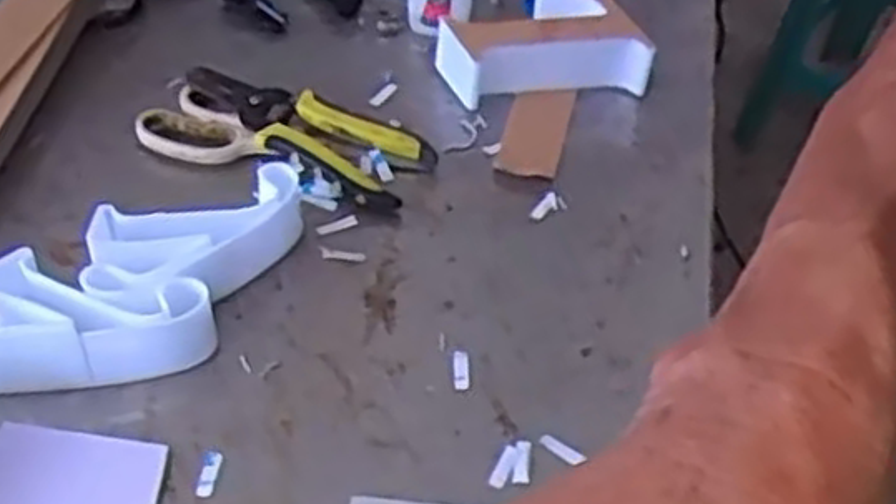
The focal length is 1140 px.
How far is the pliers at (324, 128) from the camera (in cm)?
74.1
